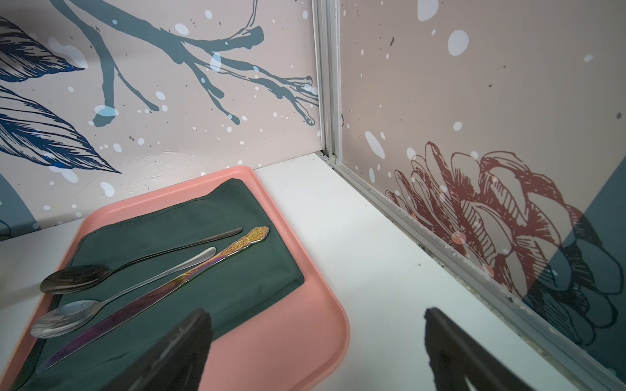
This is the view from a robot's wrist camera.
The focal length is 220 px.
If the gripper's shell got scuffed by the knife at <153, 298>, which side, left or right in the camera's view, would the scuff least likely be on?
right
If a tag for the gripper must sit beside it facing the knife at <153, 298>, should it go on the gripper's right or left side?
left
